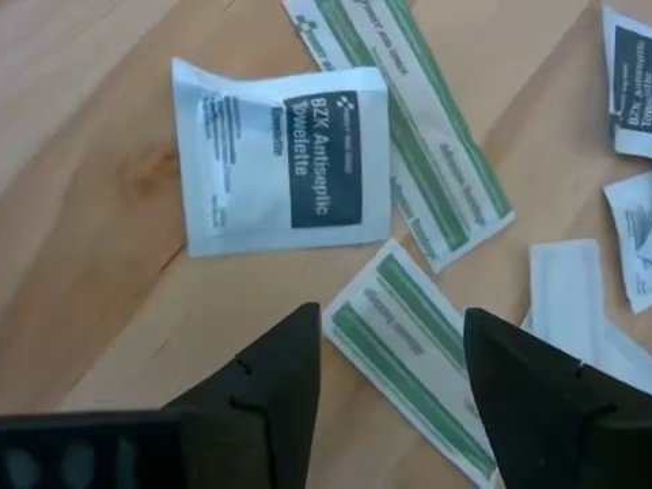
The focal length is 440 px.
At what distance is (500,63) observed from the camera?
137mm

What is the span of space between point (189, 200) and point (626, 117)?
15.0 centimetres

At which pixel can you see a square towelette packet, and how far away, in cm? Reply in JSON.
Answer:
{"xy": [281, 155], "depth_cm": 11.8}

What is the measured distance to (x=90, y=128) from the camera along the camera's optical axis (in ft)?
0.358

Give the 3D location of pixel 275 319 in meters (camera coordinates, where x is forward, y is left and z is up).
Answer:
(0.123, 0.014, -0.021)

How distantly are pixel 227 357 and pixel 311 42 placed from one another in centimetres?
8.9

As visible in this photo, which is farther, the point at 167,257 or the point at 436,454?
the point at 436,454

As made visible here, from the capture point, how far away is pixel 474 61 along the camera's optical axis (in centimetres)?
13.5

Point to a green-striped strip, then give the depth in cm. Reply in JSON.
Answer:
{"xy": [404, 326], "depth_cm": 13.3}

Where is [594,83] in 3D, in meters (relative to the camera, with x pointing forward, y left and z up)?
(0.147, -0.094, 0.056)

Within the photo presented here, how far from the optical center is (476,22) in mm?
134

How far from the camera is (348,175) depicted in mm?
123

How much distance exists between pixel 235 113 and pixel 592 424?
101 mm

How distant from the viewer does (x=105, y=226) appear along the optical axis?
111 mm

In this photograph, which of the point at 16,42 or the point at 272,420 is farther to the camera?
the point at 16,42

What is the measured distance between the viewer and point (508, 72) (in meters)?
0.138

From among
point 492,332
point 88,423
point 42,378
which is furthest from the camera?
point 42,378

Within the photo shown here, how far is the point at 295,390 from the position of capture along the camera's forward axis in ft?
0.255

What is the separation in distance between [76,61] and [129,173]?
0.028 m
